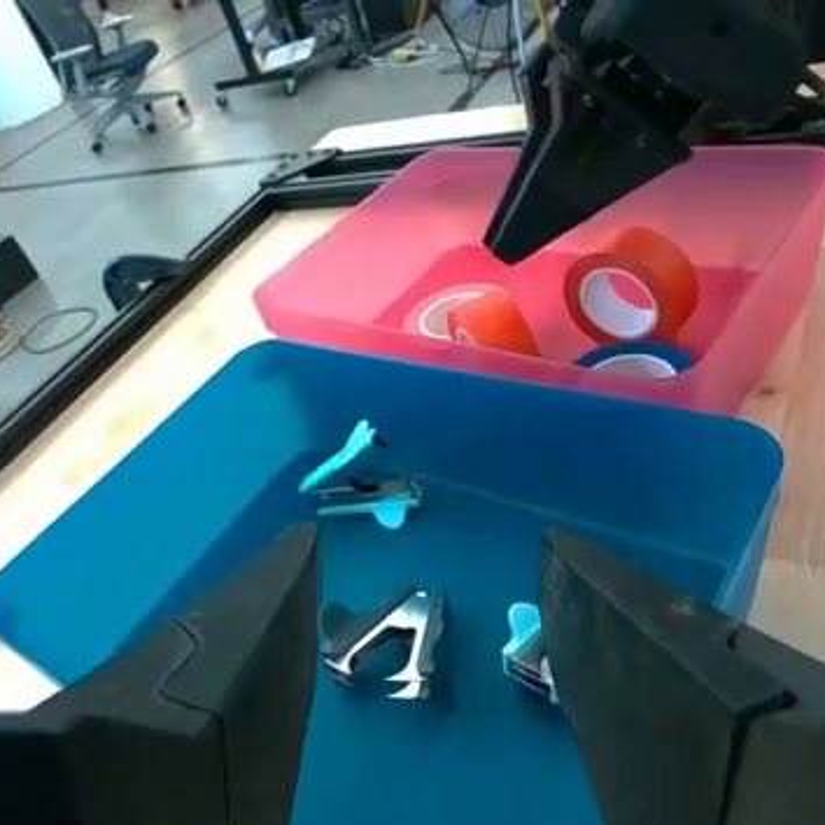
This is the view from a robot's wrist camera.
Question: How far is the fingertip position from the silver staple remover at 413,623, in cm?
Answer: approx. 18.6cm

